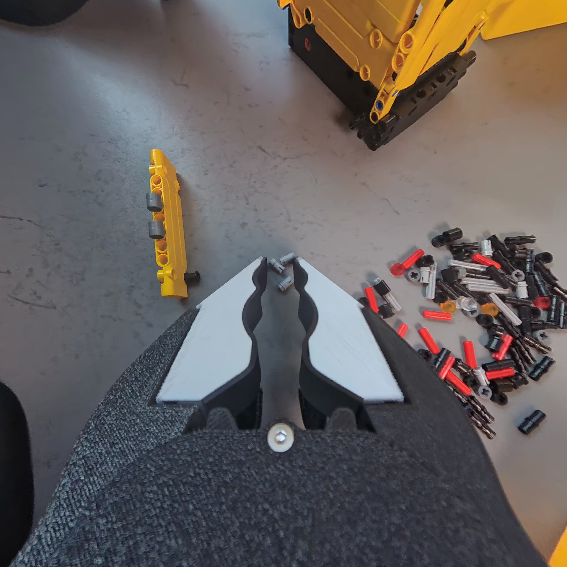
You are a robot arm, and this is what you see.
From the viewpoint of this photo, the spot at pixel (222, 159) is 16.6 centimeters away.
In this image, the depth of the spot at pixel (347, 256) is roughly 15.6 centimeters.
The actual distance between the spot at pixel (146, 143) and the spot at pixel (506, 105) is close to 25.4 centimeters.
Of the spot at pixel (431, 548) and the spot at pixel (506, 105), the one with the larger depth is the spot at pixel (506, 105).
